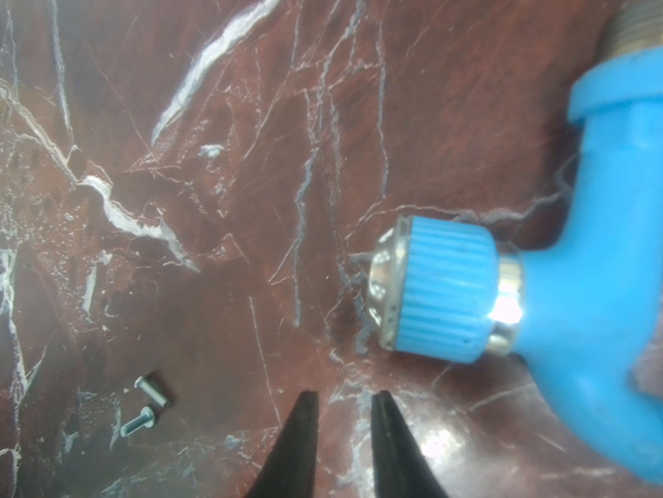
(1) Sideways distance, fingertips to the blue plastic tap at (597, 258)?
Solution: 2.4 in to the right.
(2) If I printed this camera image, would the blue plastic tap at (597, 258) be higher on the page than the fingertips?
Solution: Yes.
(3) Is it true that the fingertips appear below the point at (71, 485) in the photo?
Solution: No.
